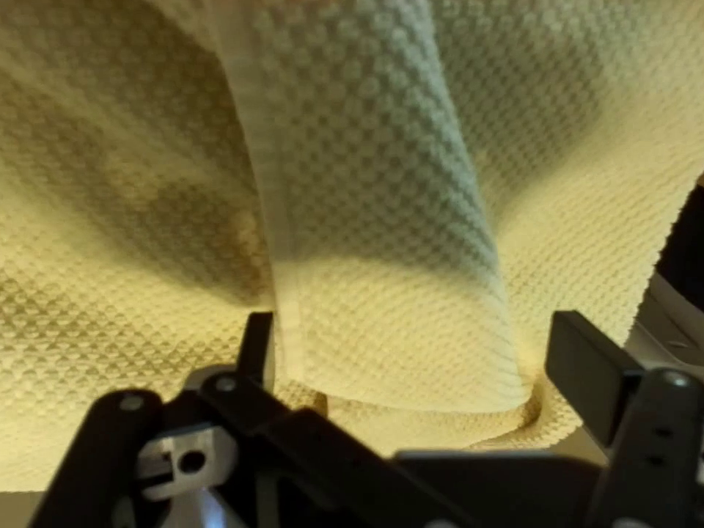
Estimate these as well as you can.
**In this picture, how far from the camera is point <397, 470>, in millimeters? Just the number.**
82

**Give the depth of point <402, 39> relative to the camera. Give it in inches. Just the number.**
4.3

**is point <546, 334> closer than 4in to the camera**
nope

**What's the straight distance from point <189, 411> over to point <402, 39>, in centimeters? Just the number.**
8.8

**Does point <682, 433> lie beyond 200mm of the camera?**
nope

